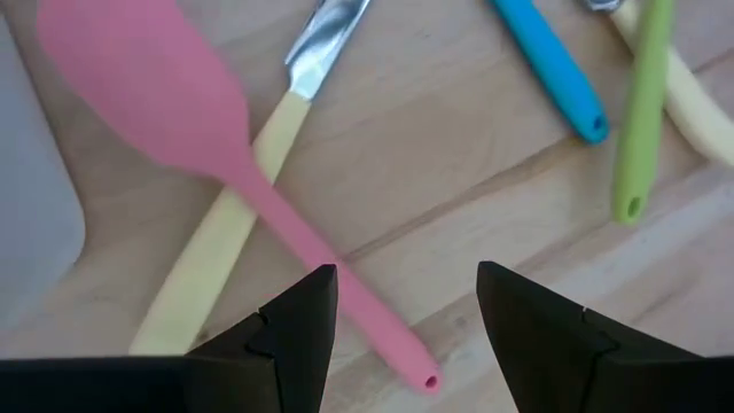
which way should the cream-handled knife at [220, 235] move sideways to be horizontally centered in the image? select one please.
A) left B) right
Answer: B) right
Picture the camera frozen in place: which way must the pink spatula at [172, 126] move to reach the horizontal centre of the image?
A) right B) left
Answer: A) right
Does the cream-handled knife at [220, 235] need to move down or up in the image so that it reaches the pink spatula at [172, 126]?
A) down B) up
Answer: B) up
